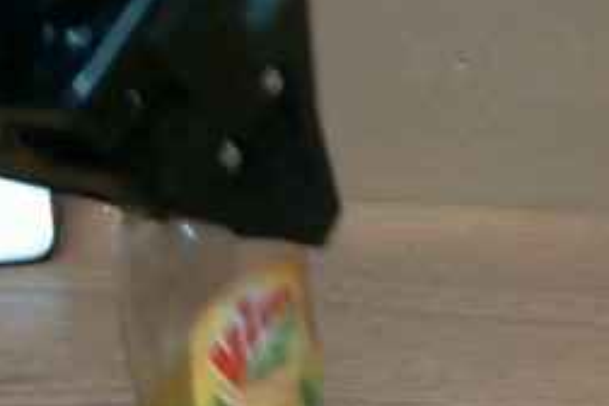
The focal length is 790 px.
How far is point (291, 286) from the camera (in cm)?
22.3
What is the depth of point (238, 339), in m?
0.215
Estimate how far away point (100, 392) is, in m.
0.411
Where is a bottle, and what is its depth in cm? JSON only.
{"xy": [213, 286], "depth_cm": 20.7}
